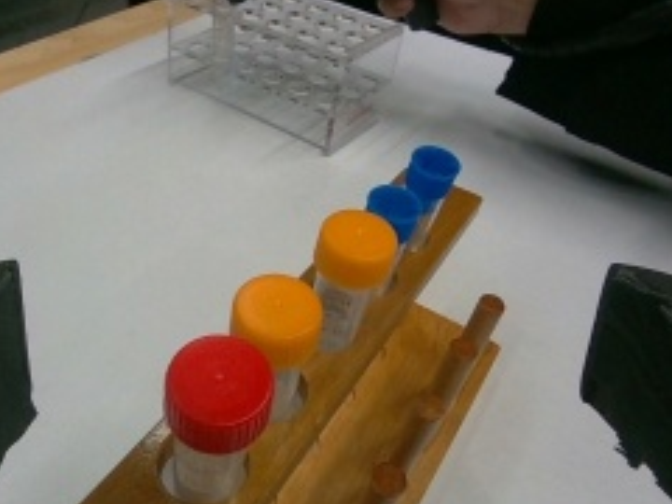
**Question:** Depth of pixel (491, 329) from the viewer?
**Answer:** 237mm.

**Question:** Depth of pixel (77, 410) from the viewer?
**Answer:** 246mm.

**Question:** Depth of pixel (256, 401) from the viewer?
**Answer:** 111mm.

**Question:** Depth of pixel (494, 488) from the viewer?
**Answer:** 257mm.

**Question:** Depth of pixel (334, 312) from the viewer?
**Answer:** 172mm.

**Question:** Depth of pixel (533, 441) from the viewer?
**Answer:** 279mm.

